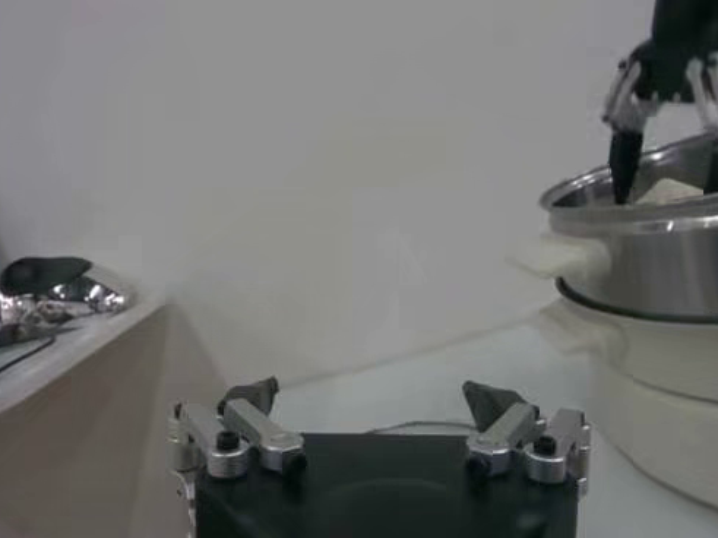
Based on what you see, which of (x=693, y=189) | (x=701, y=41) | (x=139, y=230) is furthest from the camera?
(x=139, y=230)

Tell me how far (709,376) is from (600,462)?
16.0cm

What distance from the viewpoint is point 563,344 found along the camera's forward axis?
13.54 inches

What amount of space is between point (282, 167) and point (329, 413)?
0.35 metres

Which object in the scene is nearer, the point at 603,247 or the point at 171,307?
the point at 603,247

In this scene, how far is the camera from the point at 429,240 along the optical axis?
2.307 feet

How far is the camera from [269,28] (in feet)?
2.12

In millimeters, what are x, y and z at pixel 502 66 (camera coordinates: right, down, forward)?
(193, -272, 648)

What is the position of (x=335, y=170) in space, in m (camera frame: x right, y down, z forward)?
(-0.034, -0.140, 0.685)

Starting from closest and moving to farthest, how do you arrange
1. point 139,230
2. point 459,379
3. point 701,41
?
point 701,41
point 459,379
point 139,230

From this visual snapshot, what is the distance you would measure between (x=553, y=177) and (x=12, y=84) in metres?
0.78

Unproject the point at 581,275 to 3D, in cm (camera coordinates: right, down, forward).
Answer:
(14.6, 0.4, 31.6)

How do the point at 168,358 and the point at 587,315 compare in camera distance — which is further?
the point at 168,358

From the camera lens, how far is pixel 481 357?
0.66 m

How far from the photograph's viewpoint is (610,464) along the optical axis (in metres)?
0.40

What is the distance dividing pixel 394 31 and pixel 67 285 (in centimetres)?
56.4

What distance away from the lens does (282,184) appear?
692 millimetres

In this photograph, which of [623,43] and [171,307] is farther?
[171,307]

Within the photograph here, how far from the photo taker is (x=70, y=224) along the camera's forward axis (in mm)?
714

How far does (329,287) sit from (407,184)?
0.19 metres

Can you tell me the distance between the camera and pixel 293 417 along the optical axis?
0.66 m

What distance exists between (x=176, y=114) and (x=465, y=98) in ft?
1.33

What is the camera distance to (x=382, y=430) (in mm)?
573
